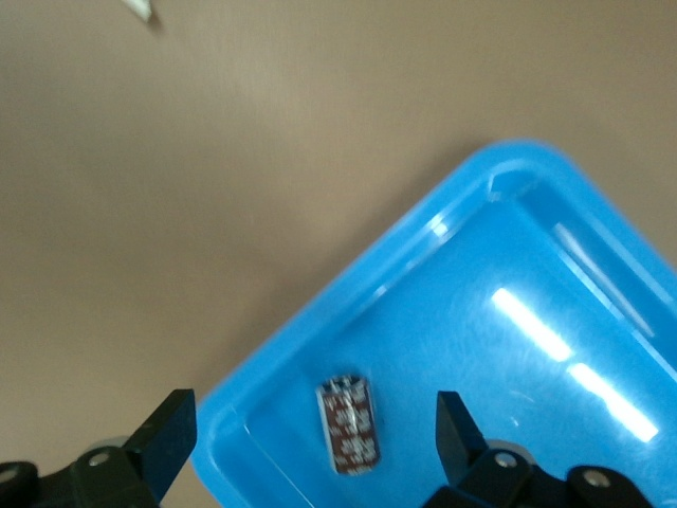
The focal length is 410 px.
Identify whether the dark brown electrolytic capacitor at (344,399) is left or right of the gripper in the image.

right

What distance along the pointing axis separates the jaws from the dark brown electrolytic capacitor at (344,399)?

approximately 2.2 in

